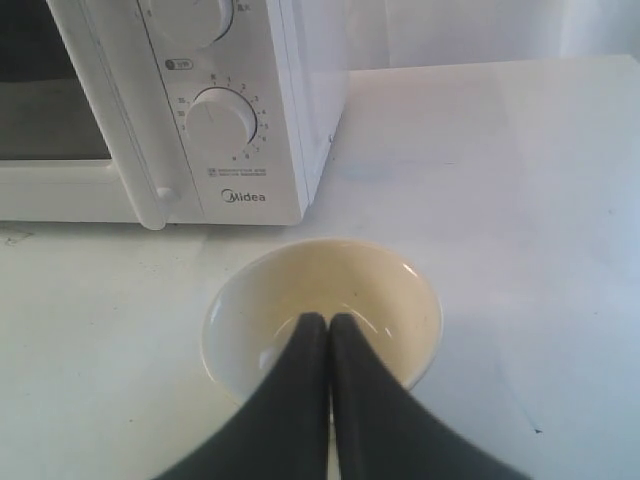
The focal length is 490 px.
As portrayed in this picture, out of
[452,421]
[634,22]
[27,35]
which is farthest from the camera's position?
[634,22]

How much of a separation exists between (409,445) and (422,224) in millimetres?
358

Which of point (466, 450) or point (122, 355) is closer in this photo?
point (466, 450)

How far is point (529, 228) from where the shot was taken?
0.40m

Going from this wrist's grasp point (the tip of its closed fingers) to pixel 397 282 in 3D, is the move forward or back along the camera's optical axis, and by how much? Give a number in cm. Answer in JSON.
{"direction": "forward", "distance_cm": 18.6}

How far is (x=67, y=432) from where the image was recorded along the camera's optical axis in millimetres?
294

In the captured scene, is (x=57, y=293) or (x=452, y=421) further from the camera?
(x=57, y=293)

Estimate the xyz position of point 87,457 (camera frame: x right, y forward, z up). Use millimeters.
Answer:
(-130, 281, -134)

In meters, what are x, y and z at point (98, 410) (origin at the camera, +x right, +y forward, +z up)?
(-0.135, 0.305, -0.117)

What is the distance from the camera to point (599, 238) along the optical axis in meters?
0.38

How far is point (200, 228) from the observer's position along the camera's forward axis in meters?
0.45

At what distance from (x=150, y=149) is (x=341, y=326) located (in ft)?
0.99

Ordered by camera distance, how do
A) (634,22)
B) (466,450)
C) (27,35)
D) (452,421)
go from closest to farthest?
1. (466,450)
2. (452,421)
3. (27,35)
4. (634,22)

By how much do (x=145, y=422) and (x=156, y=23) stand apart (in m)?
0.24

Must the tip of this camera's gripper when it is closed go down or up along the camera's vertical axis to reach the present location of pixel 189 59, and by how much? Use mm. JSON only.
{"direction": "up", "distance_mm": 139}

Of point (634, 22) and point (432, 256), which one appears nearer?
point (432, 256)

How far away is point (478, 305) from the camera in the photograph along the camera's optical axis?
0.34m

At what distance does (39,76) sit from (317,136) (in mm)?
224

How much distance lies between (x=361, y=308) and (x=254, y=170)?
0.429 feet

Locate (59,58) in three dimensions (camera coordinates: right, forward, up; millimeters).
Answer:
(-188, 361, 117)

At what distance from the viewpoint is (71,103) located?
0.39 m

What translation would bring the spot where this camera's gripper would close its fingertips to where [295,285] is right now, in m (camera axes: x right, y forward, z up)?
(-0.017, 0.206, -0.010)

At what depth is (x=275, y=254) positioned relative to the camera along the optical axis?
0.32 m

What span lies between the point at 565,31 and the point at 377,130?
38.4cm

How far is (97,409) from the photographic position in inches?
12.03

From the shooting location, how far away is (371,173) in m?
0.49

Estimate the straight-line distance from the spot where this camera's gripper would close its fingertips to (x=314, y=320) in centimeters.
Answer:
1.5
